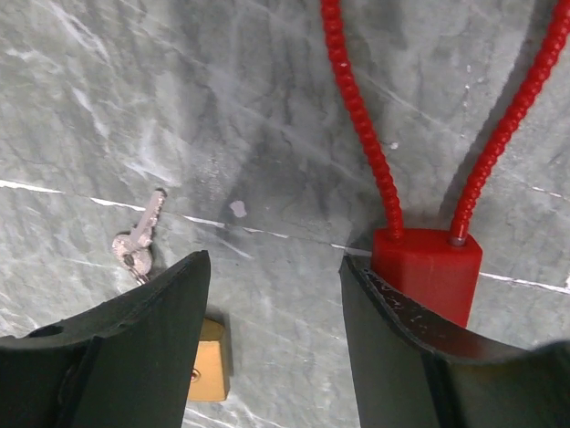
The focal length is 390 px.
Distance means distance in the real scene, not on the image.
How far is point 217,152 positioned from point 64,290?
0.384 ft

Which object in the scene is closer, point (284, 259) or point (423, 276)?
point (423, 276)

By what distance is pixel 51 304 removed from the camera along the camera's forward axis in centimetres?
20.1

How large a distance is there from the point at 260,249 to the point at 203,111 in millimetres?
57

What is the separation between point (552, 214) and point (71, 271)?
0.198 meters

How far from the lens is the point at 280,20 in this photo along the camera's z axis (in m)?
0.112

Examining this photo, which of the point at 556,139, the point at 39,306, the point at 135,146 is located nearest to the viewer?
the point at 556,139

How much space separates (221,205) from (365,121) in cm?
6.2

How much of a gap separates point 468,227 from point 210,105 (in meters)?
0.094

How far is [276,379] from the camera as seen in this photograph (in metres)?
0.197

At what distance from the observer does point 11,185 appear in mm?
164

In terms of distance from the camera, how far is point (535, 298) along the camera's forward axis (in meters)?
0.143

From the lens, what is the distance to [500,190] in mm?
125

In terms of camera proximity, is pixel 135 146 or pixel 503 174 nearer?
pixel 503 174

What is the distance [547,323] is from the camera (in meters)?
0.148

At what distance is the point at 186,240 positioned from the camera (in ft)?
0.529

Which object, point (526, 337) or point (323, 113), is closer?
point (323, 113)

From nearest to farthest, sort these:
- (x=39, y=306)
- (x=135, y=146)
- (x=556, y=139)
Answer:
(x=556, y=139)
(x=135, y=146)
(x=39, y=306)

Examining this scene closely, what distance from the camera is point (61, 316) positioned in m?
0.205

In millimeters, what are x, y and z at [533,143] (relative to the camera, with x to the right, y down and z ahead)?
(74, -21, 115)

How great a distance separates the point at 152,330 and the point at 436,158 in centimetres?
9.6

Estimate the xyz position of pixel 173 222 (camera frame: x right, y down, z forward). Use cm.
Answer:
(-4.4, 0.3, 15.8)

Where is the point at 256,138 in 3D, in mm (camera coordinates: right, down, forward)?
(-9, -25, 132)
